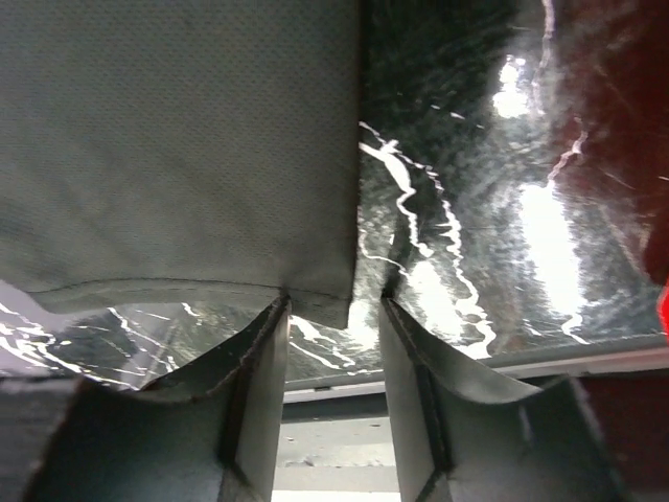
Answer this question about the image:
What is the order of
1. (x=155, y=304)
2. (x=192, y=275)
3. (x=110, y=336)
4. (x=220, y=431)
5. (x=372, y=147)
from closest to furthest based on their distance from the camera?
(x=220, y=431) < (x=372, y=147) < (x=192, y=275) < (x=155, y=304) < (x=110, y=336)

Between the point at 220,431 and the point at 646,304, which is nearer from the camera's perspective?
the point at 220,431

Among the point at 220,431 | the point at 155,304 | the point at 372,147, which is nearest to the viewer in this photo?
the point at 220,431

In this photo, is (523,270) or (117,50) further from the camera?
(523,270)

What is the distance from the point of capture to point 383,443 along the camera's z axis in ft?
0.794

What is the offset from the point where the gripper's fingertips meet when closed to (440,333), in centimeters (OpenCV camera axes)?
(4.1, 1.1, 0.8)

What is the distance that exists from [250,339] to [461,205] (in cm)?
6.7

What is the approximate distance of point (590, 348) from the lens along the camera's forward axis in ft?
0.516

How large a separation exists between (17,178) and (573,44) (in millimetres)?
155

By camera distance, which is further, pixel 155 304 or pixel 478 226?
pixel 155 304

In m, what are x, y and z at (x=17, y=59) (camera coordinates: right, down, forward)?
(-0.079, -0.048, 0.099)

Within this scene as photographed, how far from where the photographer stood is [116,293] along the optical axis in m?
0.161

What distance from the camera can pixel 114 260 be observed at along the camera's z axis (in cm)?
14.8

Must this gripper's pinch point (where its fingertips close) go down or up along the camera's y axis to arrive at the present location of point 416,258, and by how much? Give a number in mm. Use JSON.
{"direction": "up", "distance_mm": 18}

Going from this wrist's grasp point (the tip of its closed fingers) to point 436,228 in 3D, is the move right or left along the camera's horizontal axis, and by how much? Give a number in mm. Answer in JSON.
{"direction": "right", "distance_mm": 31}

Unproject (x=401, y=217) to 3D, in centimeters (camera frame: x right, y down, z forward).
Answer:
(1.8, -1.1, 12.0)

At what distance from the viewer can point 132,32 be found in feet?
0.296

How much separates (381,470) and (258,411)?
21.7 centimetres

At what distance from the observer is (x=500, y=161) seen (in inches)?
4.02

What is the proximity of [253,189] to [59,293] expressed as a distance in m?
0.105

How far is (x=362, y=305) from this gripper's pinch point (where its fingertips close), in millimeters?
11

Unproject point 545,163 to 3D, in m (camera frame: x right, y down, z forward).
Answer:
(0.051, -0.023, 0.101)

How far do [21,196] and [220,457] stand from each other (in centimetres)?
11.9

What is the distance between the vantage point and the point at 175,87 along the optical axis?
9.8cm

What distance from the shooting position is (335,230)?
0.125m

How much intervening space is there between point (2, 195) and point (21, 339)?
12.8 cm

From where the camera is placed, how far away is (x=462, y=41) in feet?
0.275
